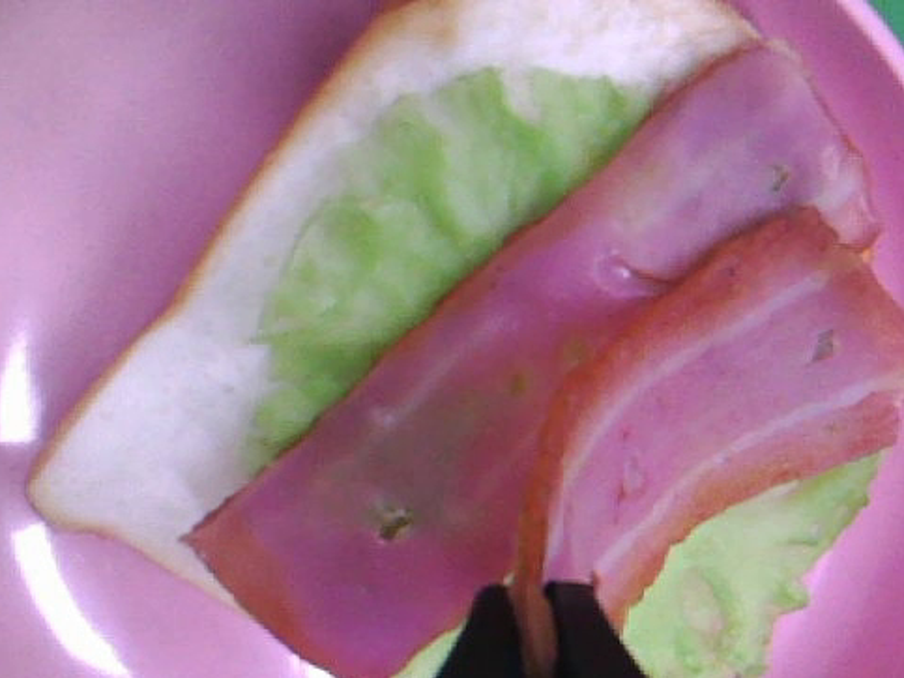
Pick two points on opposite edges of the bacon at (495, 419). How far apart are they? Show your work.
Actual size ≈ 12.3 cm
Edge pixels: (270, 627), (826, 116)
Apparent size = sqrt((826 - 270)^2 + (627 - 116)^2) = 755 px
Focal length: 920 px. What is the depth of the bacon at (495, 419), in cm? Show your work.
Depth = focal length * actual size / apparent size = 920 * 12.3 / 755 = 15.0 cm
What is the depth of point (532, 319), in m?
0.146
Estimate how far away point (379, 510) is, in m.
0.145
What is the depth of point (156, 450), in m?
0.146
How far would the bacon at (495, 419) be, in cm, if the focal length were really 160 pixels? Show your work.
Depth = focal length * actual size / apparent size = 160 * 12.3 / 755 = 2.6 cm
